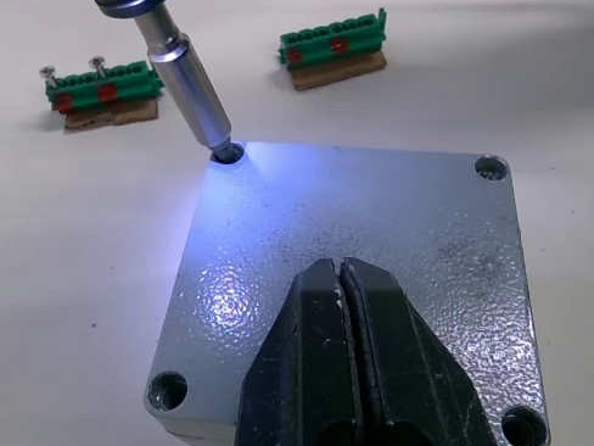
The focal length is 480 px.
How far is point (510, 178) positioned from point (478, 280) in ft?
0.098

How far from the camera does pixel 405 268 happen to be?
10.2 centimetres

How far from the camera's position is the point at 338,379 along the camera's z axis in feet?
0.201

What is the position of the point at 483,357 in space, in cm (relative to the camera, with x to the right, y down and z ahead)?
(3.5, 2.5, 8.9)

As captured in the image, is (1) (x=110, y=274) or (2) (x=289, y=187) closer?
(2) (x=289, y=187)

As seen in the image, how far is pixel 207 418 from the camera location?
0.084m

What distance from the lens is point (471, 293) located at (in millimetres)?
99

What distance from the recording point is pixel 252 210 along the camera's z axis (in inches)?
4.44

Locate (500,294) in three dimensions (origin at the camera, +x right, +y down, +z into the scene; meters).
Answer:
(0.043, 0.015, 0.099)

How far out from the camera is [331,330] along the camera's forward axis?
0.240ft

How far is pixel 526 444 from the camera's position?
84 millimetres

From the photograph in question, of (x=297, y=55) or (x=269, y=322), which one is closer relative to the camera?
(x=269, y=322)

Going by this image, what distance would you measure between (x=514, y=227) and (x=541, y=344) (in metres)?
0.043

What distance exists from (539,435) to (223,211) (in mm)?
79

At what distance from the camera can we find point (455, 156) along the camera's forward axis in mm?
118

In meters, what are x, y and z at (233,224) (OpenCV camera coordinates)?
(-0.015, 0.000, 0.111)

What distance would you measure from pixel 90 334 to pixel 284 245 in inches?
2.92

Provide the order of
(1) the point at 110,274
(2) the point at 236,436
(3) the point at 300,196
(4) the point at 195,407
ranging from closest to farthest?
(2) the point at 236,436, (4) the point at 195,407, (3) the point at 300,196, (1) the point at 110,274

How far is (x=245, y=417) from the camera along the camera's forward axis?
59mm

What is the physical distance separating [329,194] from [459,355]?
0.047 m

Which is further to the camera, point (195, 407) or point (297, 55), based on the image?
point (297, 55)

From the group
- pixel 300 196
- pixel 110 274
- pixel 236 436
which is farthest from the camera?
pixel 110 274

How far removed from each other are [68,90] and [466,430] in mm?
188
